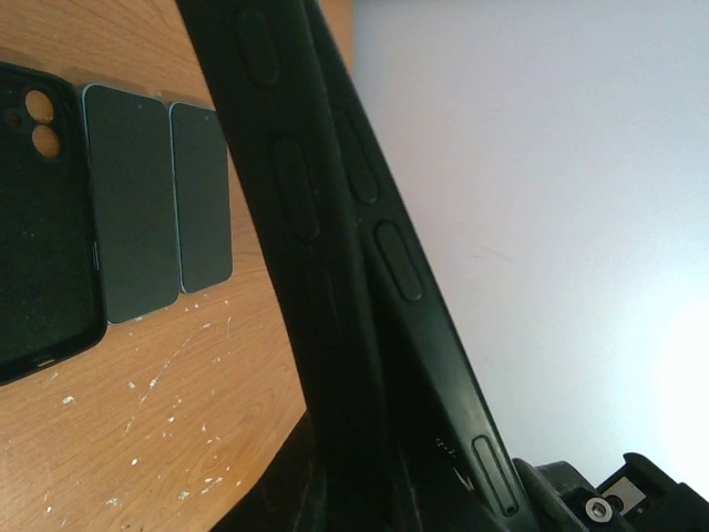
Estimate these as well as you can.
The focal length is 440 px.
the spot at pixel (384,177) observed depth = 68 mm
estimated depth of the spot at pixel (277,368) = 518 mm
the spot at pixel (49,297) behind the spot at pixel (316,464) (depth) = 165 mm
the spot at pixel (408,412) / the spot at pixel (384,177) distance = 41 mm
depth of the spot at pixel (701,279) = 698 mm
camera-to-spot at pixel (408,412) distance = 76 mm
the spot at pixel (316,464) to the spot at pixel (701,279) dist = 854 mm
